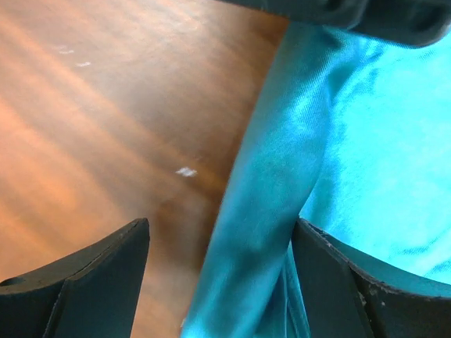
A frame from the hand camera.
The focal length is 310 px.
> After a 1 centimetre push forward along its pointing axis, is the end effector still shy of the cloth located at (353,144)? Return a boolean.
true
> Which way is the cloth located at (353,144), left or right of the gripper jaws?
right
